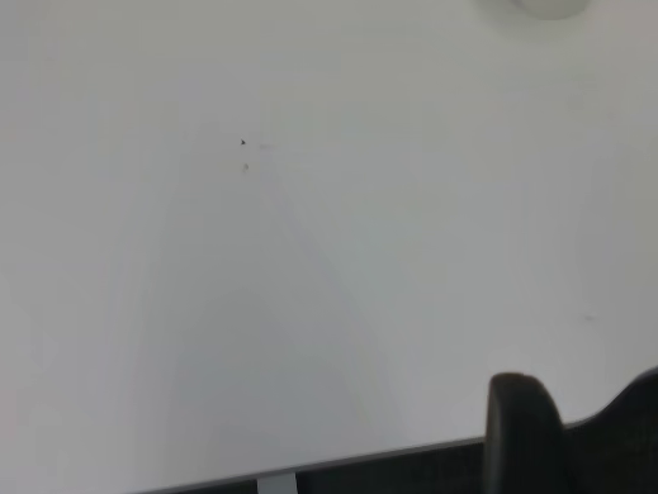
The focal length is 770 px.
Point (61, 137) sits 23 in from the camera.
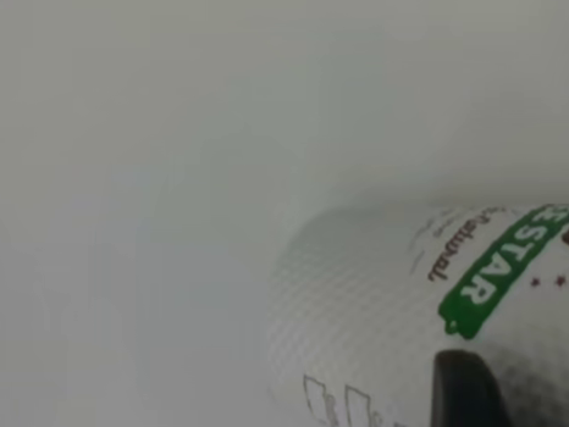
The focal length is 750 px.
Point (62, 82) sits 13 in from the camera.
